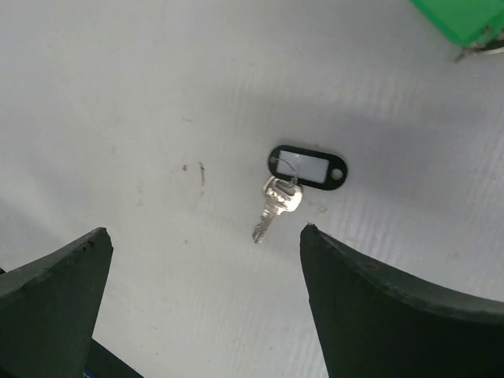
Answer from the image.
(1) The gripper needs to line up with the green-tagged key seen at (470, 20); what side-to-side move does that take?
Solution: 4.6 in to the right
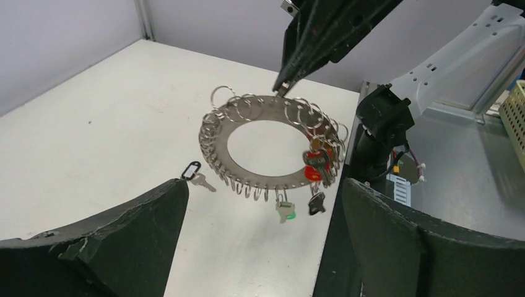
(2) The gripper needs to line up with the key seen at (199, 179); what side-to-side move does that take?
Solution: 4.5 in to the left
